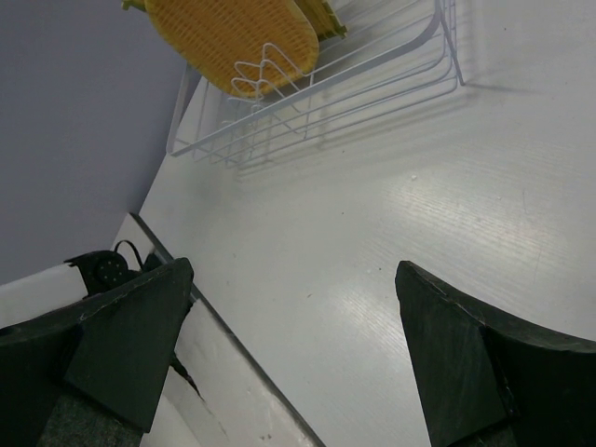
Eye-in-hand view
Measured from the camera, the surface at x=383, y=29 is 46 cm away.
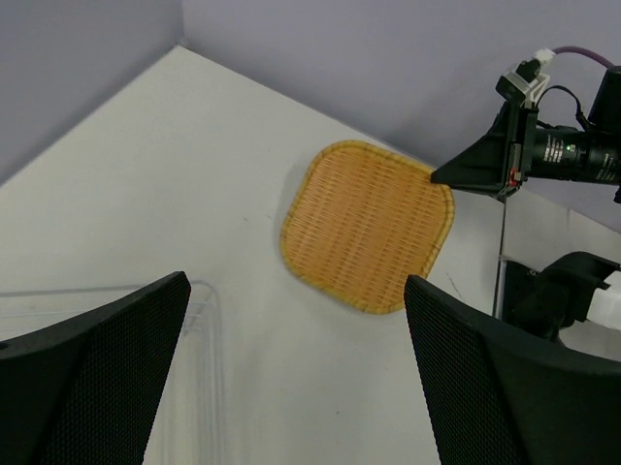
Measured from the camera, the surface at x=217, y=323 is 47 cm away.
